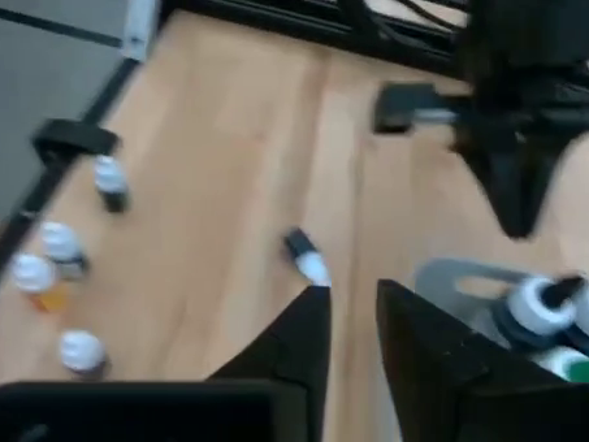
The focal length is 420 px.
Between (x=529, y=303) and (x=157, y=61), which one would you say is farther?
(x=157, y=61)

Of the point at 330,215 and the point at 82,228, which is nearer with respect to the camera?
the point at 82,228

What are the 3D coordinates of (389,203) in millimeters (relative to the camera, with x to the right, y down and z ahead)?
(82, -15, 363)

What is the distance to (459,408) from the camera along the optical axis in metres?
0.059

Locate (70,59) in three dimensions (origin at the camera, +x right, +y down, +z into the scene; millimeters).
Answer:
(-759, -550, 1471)

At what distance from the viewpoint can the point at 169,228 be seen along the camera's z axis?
12.30 inches

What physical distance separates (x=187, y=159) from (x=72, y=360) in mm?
184

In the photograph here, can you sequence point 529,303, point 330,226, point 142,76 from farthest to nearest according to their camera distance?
point 142,76, point 330,226, point 529,303

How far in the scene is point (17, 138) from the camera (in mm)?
1238

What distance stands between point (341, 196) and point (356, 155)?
0.054 m

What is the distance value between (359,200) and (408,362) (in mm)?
284

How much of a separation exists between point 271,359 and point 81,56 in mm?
1703

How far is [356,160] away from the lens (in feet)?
1.267

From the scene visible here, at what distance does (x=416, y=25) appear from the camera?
49.6 cm

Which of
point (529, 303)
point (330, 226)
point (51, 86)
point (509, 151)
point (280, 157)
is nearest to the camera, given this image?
point (529, 303)

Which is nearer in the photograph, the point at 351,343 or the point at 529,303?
the point at 529,303

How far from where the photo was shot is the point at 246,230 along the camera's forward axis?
0.322m

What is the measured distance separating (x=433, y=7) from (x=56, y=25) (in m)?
1.516

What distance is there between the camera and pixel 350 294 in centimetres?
30.6

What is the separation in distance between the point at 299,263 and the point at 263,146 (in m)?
0.123

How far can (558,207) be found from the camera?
1.296 feet

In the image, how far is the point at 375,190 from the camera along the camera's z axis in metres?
0.368

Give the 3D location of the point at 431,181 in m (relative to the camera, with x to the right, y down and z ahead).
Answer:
(0.126, -0.036, 0.387)
